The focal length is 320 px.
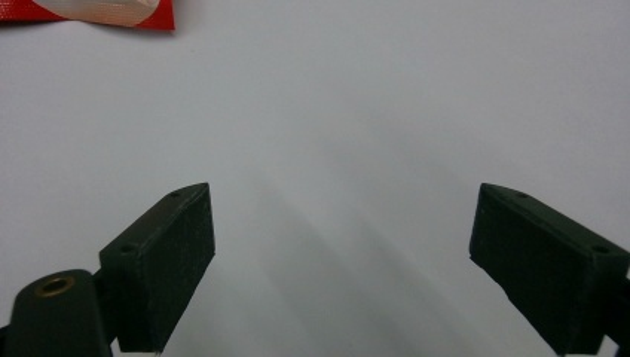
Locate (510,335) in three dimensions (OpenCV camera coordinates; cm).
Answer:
(7.5, 6.0, 12.3)

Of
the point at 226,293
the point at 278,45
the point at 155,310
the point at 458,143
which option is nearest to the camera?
the point at 155,310

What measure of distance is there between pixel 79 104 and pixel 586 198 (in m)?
0.252

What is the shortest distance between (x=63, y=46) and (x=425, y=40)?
210 mm

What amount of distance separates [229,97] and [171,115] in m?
0.030

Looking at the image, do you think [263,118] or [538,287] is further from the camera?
[263,118]

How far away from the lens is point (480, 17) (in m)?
0.223

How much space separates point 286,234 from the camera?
13.4 cm

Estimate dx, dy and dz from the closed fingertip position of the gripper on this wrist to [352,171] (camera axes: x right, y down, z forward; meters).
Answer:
(0.009, -0.010, 0.040)

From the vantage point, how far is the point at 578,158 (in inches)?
6.64

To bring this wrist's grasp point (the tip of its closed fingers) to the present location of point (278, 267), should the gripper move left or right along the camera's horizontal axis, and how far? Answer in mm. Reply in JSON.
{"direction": "left", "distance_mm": 23}

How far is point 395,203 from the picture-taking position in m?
0.146

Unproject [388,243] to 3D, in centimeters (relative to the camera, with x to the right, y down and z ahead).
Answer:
(3.1, 2.7, 13.6)

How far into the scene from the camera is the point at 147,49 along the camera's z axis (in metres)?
0.178

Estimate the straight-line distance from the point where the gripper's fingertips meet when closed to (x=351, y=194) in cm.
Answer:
3.4

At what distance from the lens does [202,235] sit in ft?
0.286

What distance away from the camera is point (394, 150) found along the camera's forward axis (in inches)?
6.29

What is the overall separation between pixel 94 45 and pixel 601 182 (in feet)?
0.909

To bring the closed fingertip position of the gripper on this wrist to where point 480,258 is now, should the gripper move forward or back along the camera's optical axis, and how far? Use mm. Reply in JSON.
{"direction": "back", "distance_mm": 20}

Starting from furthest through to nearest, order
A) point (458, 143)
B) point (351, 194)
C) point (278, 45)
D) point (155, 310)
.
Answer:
1. point (278, 45)
2. point (458, 143)
3. point (351, 194)
4. point (155, 310)

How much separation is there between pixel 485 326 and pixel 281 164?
0.349 feet

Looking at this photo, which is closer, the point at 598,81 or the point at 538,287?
the point at 538,287

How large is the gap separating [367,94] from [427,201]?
2.65 inches

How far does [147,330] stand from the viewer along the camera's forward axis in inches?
2.55

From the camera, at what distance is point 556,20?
0.229m

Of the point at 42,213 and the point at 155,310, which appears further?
the point at 42,213

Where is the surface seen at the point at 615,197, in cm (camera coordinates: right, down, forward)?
(14.9, 0.9, 15.9)
